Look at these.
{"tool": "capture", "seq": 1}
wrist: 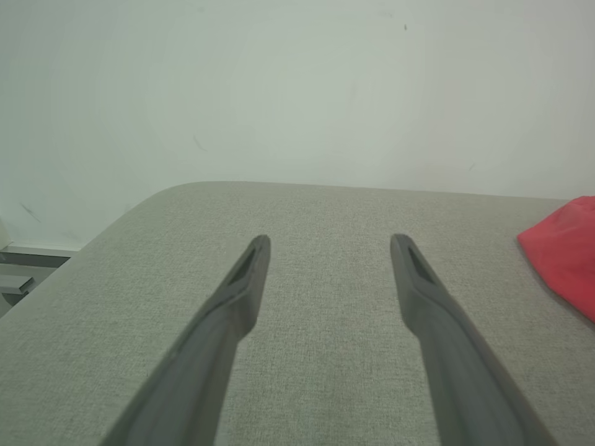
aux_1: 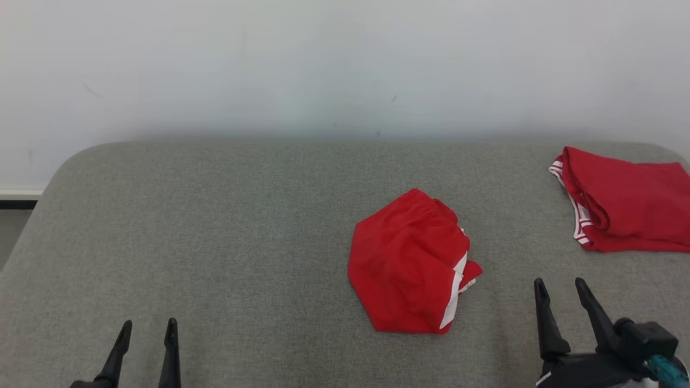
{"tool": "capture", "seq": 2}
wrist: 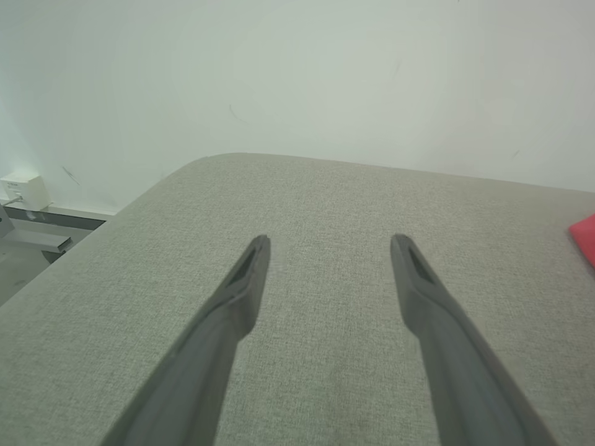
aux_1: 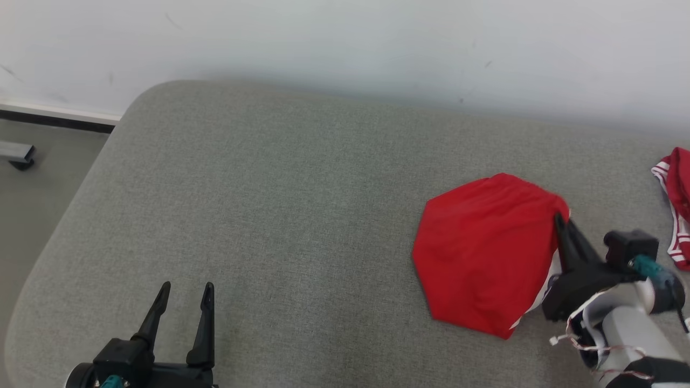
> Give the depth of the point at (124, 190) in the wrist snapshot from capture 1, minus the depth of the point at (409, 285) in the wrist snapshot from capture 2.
63.2 cm
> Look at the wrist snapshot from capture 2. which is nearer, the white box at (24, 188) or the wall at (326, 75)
The wall
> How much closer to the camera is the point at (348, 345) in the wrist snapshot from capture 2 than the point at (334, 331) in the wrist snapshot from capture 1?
3.1 cm
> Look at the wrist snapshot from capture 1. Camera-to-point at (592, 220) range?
24.2 cm
